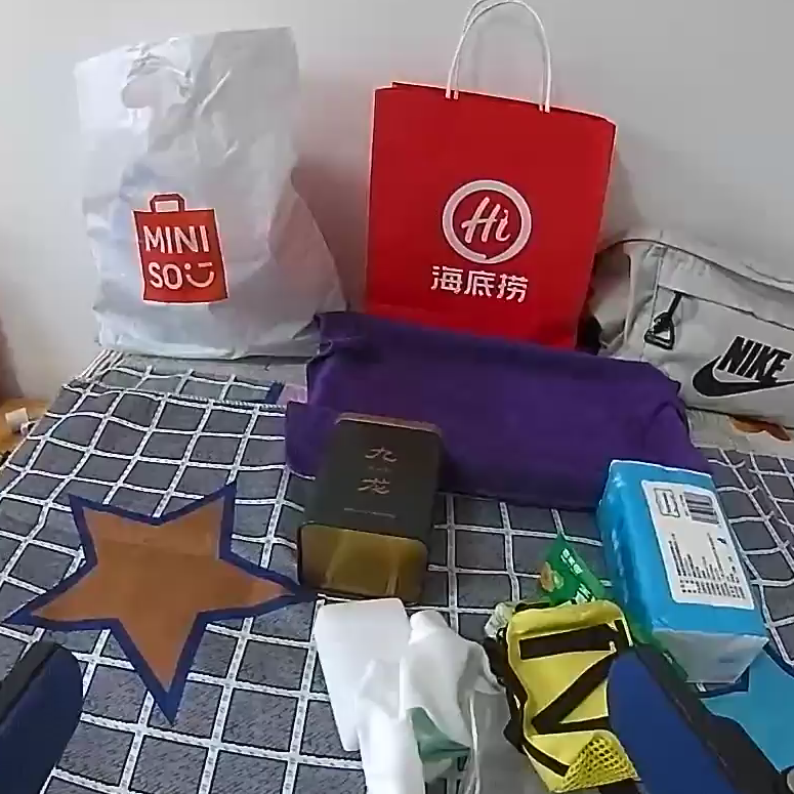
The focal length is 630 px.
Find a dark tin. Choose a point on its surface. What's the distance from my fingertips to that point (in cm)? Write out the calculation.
Where the fingertips would meet: at (346, 633), depth: about 13.1 cm
Dark tin: at (373, 504), depth: about 38.1 cm
Forward = object depth - fingertip depth = 38.1 - 13.1 = 25.0 cm
Right of the fingertips: about 1.6 cm
Down from the fingertips: about -1.3 cm
Total distance = sqrt(forward^2 + right^2 + down^2) = sqrt(25.0^2 + 1.6^2 + (-1.3)^2) = 25.1 cm
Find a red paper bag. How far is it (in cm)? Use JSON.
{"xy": [484, 208], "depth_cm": 55.0}
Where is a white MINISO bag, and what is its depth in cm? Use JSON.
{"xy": [204, 208], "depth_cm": 49.1}
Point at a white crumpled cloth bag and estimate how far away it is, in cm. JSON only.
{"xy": [409, 710], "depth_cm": 27.7}
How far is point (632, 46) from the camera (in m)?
0.523
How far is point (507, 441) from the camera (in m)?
0.540
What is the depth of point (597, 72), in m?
0.549
